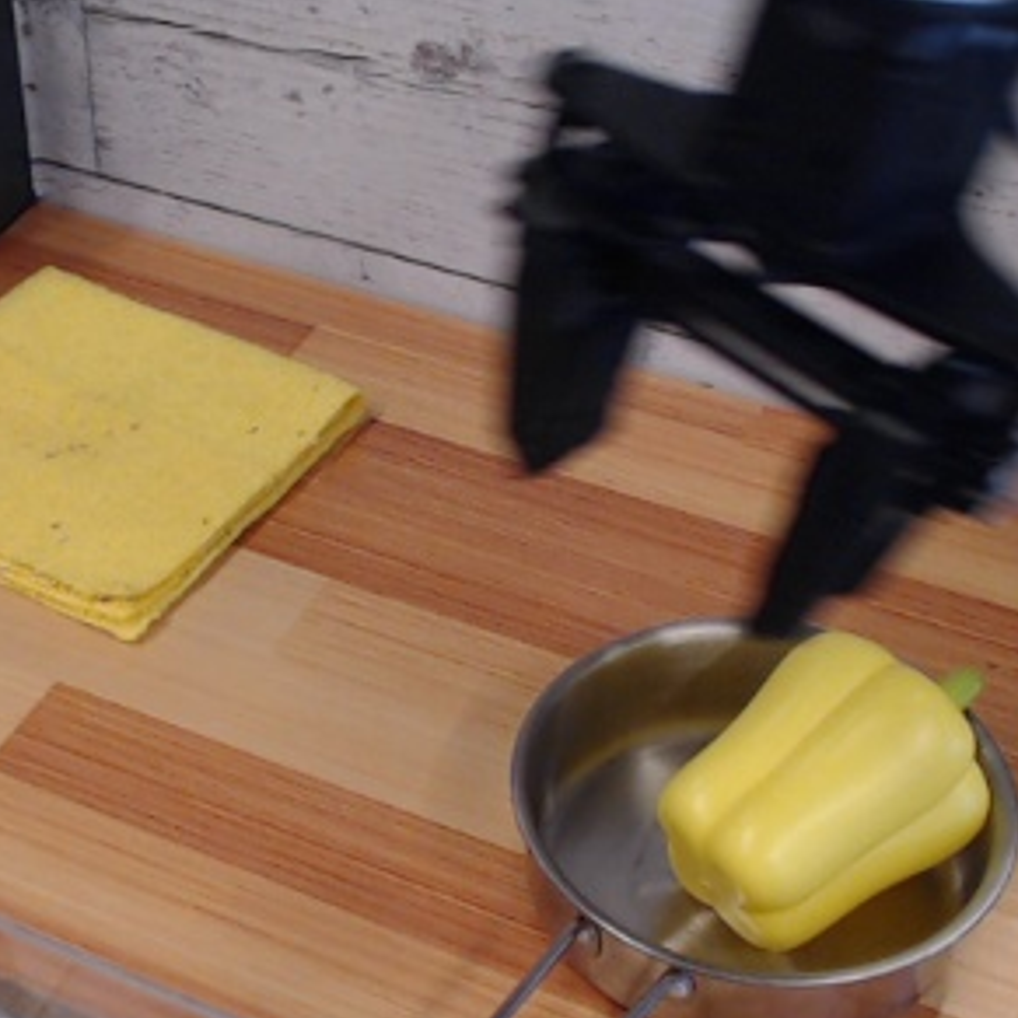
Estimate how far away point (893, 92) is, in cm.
30.5
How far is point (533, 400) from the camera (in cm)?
37.5
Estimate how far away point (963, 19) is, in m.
0.294
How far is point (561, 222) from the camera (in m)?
0.353
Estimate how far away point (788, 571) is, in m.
0.352
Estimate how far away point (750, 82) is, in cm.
32.0
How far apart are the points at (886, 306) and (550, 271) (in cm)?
6.0
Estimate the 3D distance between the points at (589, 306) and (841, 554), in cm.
6.2
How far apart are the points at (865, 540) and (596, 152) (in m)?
0.081
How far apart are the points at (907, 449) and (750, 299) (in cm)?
4.1
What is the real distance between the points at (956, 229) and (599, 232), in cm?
5.7
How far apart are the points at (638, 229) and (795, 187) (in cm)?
4.1
